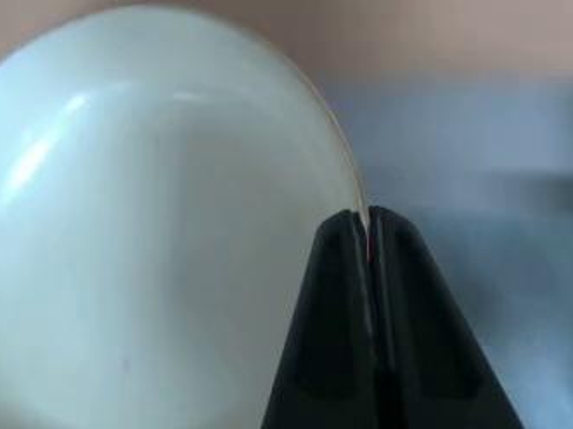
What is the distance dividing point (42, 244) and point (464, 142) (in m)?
0.422

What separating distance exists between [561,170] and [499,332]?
1.517 ft

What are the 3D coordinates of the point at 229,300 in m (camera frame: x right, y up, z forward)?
(-0.018, -0.028, 0.185)

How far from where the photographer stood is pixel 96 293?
0.200 m

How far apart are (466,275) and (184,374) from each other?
798 mm

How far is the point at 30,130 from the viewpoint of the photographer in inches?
8.09

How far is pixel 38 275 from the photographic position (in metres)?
0.204

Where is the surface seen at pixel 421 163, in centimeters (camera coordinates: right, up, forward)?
(13.1, 4.9, 54.4)

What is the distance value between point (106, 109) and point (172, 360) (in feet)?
0.291

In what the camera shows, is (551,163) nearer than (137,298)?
No

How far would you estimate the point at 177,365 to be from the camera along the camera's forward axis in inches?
7.42

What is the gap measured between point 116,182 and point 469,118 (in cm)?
41.2

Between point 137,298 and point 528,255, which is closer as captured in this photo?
point 137,298

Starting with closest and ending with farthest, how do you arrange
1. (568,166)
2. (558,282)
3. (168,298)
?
(168,298) → (568,166) → (558,282)

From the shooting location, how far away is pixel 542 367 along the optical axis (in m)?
0.861

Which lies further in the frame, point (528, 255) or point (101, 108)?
point (528, 255)

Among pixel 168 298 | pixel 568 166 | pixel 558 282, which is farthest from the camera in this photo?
pixel 558 282

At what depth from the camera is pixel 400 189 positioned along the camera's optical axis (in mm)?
827

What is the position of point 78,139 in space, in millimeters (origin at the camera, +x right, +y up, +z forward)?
(-73, 26, 205)

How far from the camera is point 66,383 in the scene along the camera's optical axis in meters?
0.195

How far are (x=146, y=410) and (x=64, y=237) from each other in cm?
6.7

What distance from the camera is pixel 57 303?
7.94 inches

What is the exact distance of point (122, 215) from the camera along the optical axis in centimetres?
20.1
